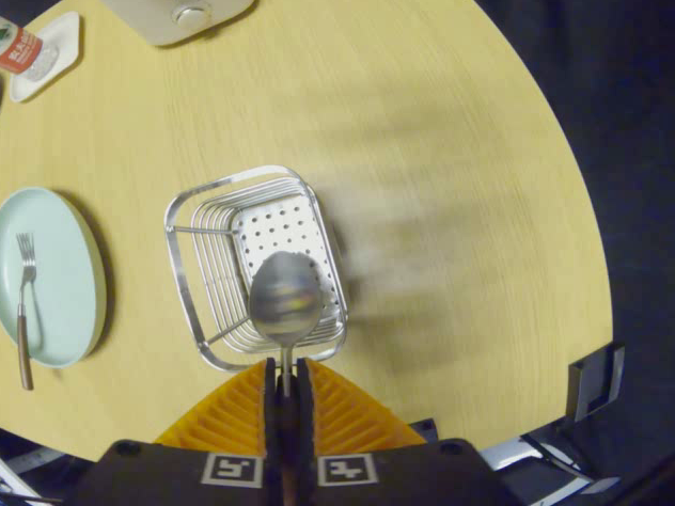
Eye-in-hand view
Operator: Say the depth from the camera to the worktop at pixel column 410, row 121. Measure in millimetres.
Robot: 244 mm
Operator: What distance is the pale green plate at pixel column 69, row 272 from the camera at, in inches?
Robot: 10.1 in
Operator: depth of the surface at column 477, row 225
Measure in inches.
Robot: 9.5 in
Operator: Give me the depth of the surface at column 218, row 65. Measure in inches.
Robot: 9.9 in
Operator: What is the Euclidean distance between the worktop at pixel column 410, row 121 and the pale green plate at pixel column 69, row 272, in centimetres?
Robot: 34.4 cm
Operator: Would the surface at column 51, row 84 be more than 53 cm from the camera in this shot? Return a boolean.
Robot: false
